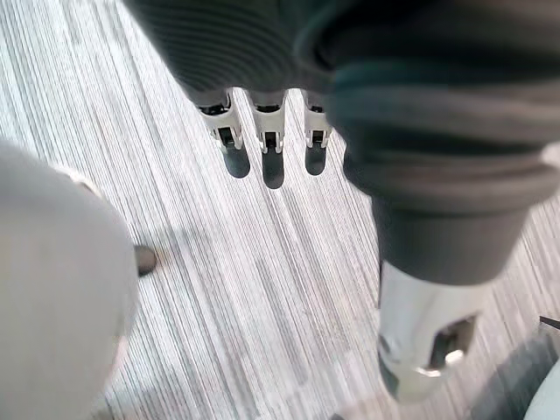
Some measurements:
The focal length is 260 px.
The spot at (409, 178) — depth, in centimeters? The spot at (409, 178) sits about 4.8 centimetres away.
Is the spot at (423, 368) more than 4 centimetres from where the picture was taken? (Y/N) Y
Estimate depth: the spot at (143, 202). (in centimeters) That's 51.4 centimetres.
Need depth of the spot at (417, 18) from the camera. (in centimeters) It's roughly 3.8 centimetres from the lens.
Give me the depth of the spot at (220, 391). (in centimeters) I'd say 52.0 centimetres.
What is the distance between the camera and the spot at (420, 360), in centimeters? Close to 6.3 centimetres.
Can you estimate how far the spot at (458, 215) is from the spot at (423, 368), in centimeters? The distance is about 4.0 centimetres.
